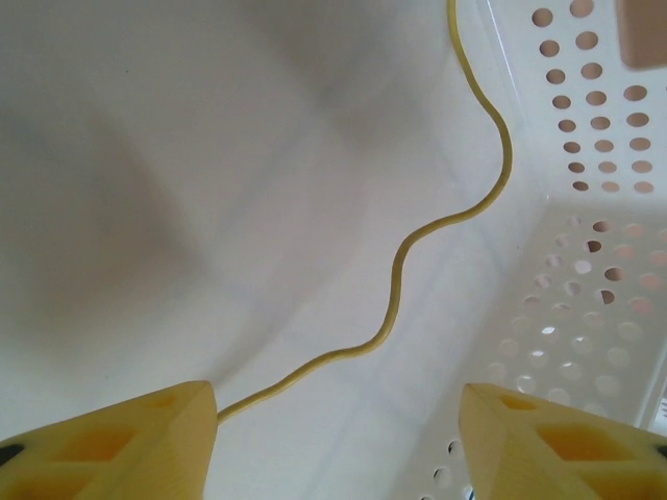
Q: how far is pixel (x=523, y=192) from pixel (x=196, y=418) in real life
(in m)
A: 0.207
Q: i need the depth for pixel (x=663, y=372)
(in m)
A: 0.191
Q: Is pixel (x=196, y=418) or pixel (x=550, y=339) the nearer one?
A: pixel (x=196, y=418)
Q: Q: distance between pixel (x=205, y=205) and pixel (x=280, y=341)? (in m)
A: 0.053
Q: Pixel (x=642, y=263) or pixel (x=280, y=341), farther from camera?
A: pixel (x=642, y=263)
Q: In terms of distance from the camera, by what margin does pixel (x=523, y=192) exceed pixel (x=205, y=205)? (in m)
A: 0.111
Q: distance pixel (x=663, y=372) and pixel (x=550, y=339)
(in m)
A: 0.048
